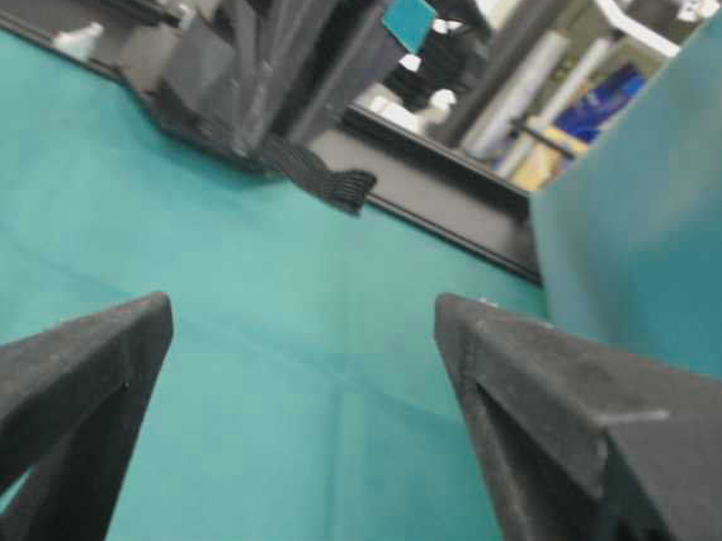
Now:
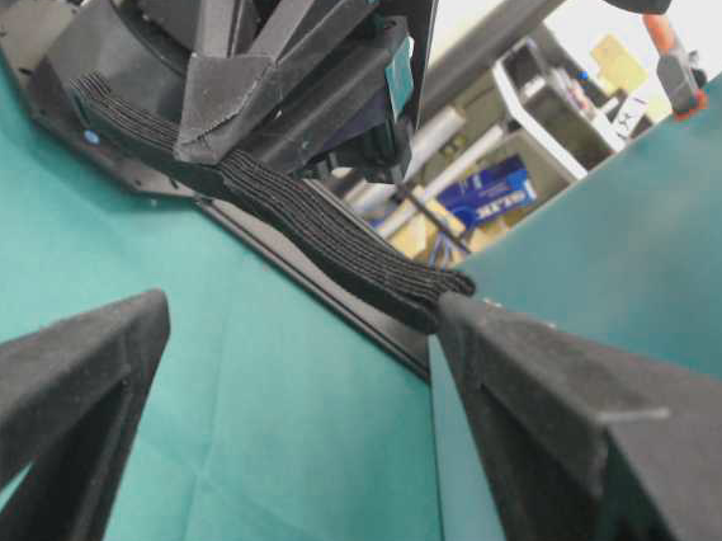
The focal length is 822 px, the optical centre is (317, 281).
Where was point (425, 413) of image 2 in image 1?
[543, 313]
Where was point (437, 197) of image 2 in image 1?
[554, 123]
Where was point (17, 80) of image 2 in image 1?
[144, 101]
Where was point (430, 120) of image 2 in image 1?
[532, 48]
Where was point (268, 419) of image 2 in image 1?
[396, 333]
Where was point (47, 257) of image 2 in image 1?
[194, 233]
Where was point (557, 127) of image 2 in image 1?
[667, 25]
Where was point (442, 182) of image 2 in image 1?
[554, 107]
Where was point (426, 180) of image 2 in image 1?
[540, 109]
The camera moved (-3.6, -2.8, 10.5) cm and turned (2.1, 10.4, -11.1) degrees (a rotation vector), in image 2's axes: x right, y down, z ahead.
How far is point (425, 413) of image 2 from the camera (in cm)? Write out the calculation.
Match in image 1: (543, 313)
Lens distortion: small
With the camera's turn undone = (543, 313) rotated by (-2.1, -10.4, 11.1) degrees = (377, 369)
Shift in x = 377 - 425 = -48 px
Pixels from centre = 377 - 317 = 60 px
Depth = (focal length * move right - pixels from centre * move ahead) / shift = (822 * (-3.6) - 60 * 10.5) / (-48) = (-2959.2 - 630) / (-48) = -3589.2 / (-48) = 74.8 cm
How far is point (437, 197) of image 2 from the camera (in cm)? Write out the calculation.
Match in image 1: (554, 123)
Lens distortion: small
With the camera's turn undone = (554, 123) rotated by (-2.1, -10.4, 11.1) degrees = (421, 192)
Shift in x = 421 - 437 = -16 px
Pixels from centre = 421 - 317 = 104 px
Depth = (focal length * move right - pixels from centre * move ahead) / shift = (822 * (-3.6) - 104 * 10.5) / (-16) = (-2959.2 - 1092) / (-16) = -4051.2 / (-16) = 253.2 cm
